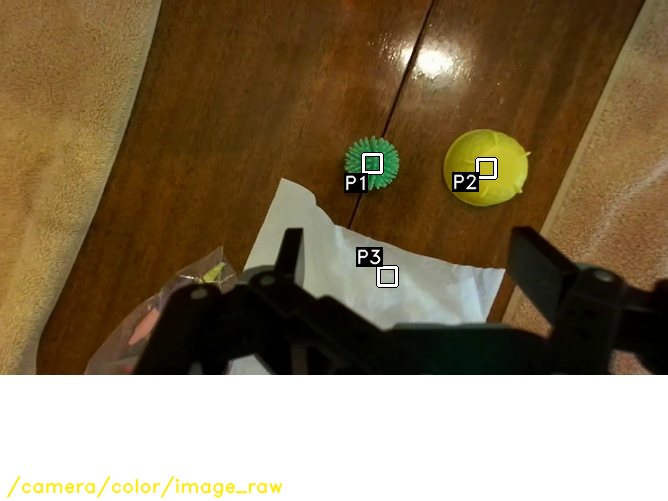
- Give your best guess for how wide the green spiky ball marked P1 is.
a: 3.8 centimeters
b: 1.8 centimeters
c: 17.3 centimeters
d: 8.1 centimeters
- a
